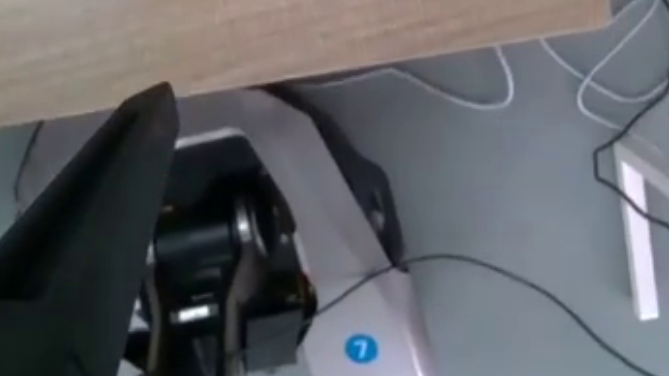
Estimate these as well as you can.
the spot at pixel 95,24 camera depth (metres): 0.303
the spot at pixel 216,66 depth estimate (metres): 0.310
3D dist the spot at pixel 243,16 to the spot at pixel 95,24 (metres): 0.070
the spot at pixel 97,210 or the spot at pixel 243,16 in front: spot at pixel 97,210
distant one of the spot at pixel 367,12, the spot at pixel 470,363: spot at pixel 470,363
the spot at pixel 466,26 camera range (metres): 0.301
